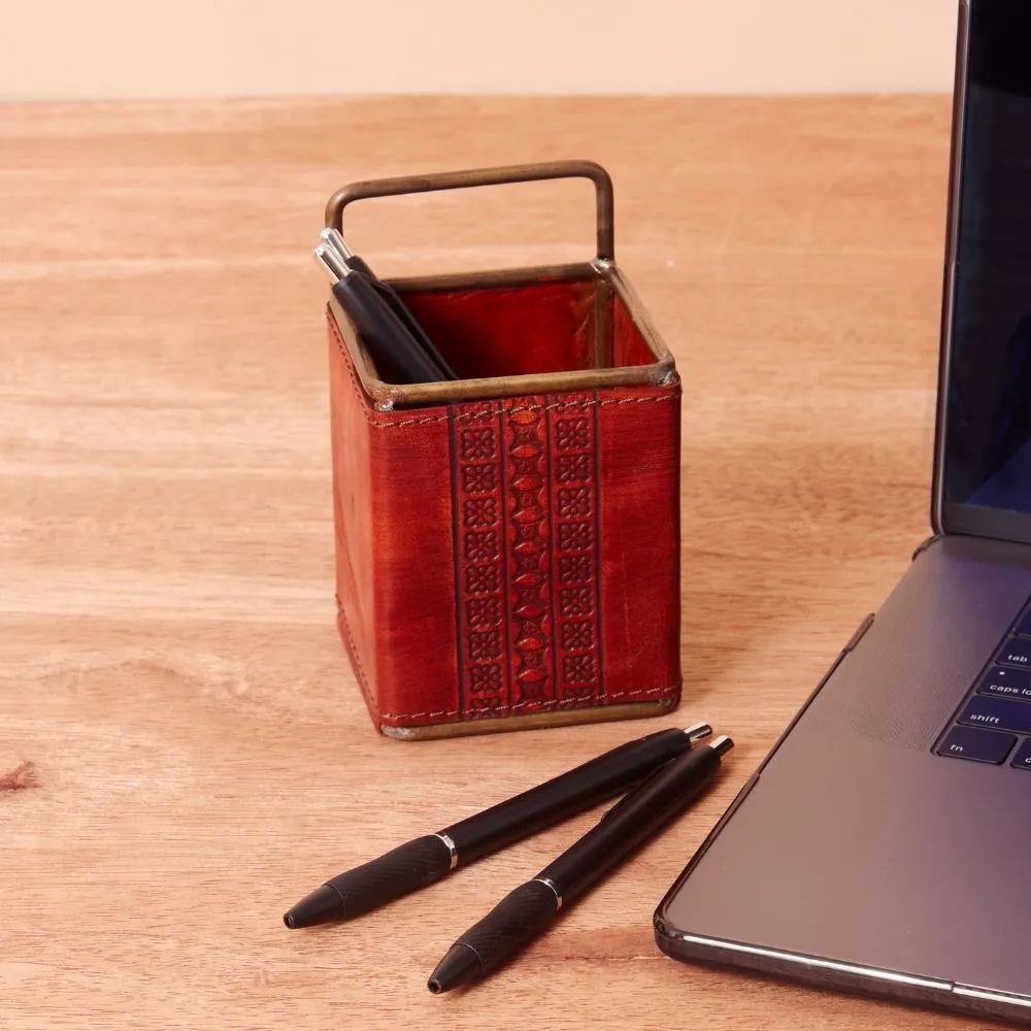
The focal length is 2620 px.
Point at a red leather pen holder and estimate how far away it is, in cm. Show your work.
Position in the image: (508, 496)
Opposite edges: (508, 727), (512, 170)
Size in the image = sqrt((512 - 508)^2 + (727 - 170)^2) = 557 px
Actual size ≈ 14.5 cm
Distance from the camera = focal length * actual size / size in the image = 2620 * 14.5 / 557 = 68.2 cm
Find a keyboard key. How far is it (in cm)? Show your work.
Position in the image: (976, 745)
Opposite edges: (939, 744), (1011, 746)
Size in the image = sqrt((1011 - 939)^2 + (746 - 744)^2) = 72 px
Actual size ≈ 1.8 cm
Distance from the camera = focal length * actual size / size in the image = 2620 * 1.8 / 72 = 65.5 cm
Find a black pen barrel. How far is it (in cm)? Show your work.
Position in the image: (568, 794)
Opposite edges: (455, 847), (706, 726)
Size in the image = sqrt((706 - 455)^2 + (847 - 726)^2) = 279 px
Actual size ≈ 6.9 cm
Distance from the camera = focal length * actual size / size in the image = 2620 * 6.9 / 279 = 64.8 cm
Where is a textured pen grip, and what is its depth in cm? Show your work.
Position in the image: (393, 874)
Opposite edges: (341, 898), (449, 850)
Size in the image = sqrt((449 - 341)^2 + (898 - 850)^2) = 118 px
Actual size ≈ 2.8 cm
Distance from the camera = focal length * actual size / size in the image = 2620 * 2.8 / 118 = 62.2 cm
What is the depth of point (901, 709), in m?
0.66
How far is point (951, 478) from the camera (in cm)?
73.9
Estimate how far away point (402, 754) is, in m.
0.69
